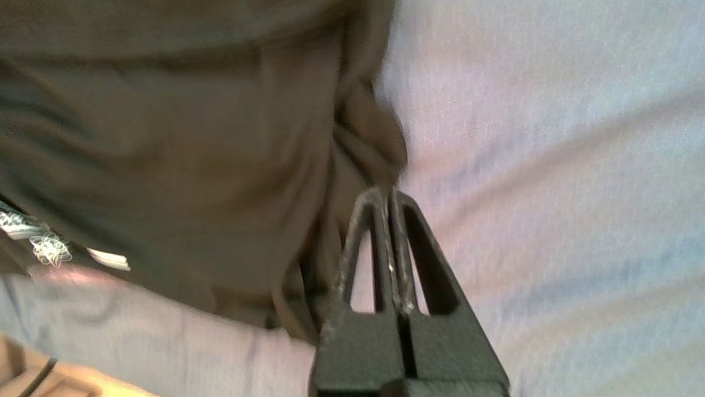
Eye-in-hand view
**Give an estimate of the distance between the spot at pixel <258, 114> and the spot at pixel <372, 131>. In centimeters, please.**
approximately 6.0 cm

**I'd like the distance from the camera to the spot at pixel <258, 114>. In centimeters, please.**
approximately 18.9 cm

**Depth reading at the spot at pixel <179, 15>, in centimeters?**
approximately 19.2 cm

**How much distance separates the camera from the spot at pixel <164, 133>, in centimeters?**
approximately 20.3 cm

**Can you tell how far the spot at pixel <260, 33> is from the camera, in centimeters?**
approximately 17.9 cm

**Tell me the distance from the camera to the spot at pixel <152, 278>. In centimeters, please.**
approximately 24.6 cm

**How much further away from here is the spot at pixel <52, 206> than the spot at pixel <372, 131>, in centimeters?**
approximately 6.8 cm

